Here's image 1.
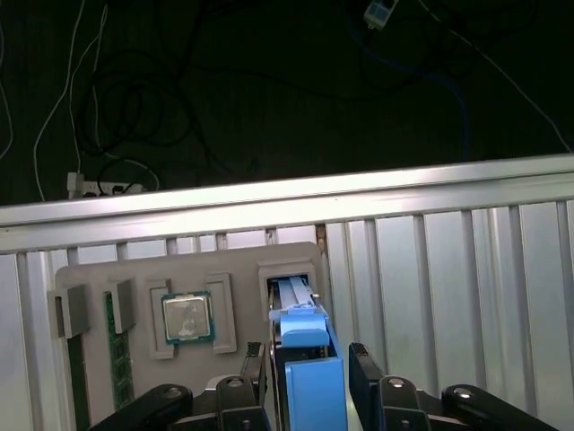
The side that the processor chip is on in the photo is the left.
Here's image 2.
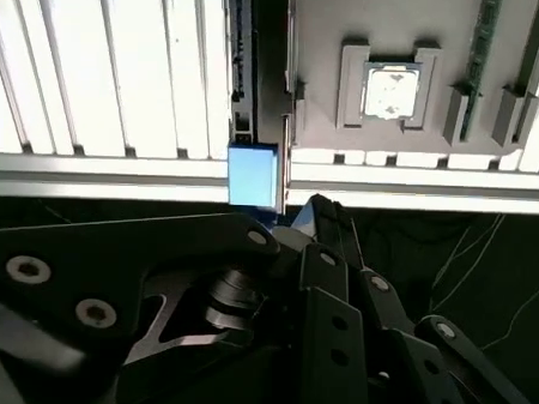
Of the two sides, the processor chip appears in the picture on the right.
